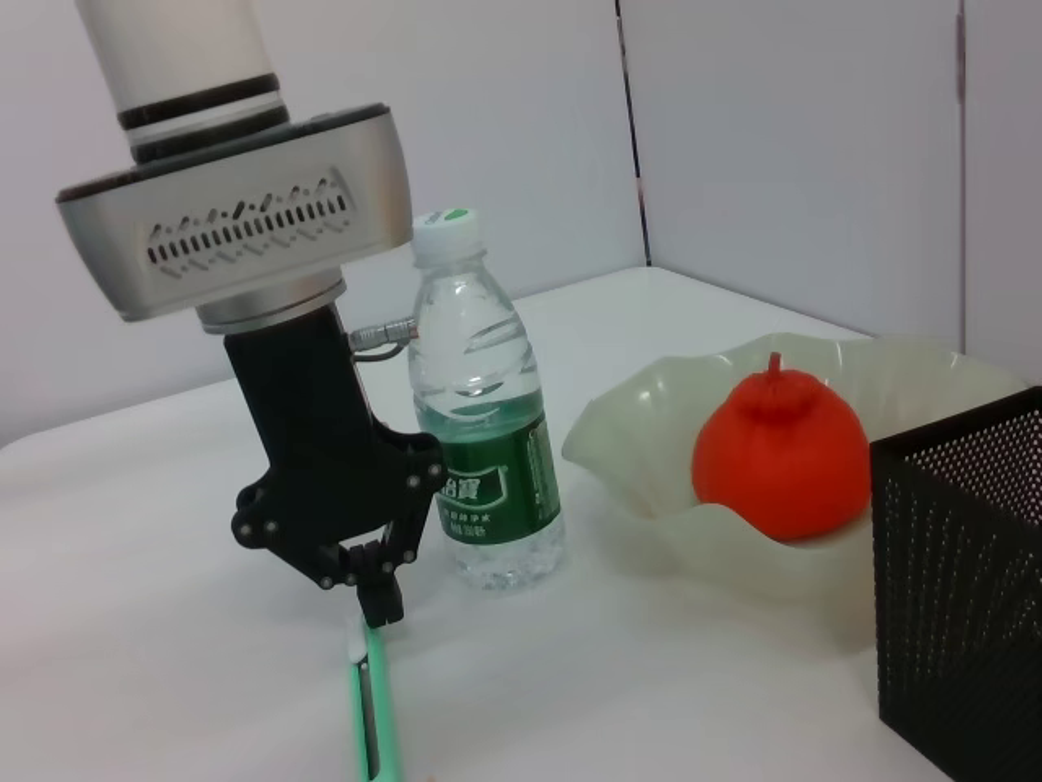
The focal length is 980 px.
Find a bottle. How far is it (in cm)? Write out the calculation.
Position in the image: (472, 359)
Endpoints: (446, 212), (511, 589)
Apparent size = sqrt((511 - 446)**2 + (589 - 212)**2) = 383 px
True size ~ 18.0 cm
Distance = focal length * true size / apparent size = 980 * 18.0 / 383 = 46.1 cm
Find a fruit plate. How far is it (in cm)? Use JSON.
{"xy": [635, 435], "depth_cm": 53.2}
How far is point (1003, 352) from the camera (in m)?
0.593
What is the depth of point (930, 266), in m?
0.628
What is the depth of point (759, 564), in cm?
41.4
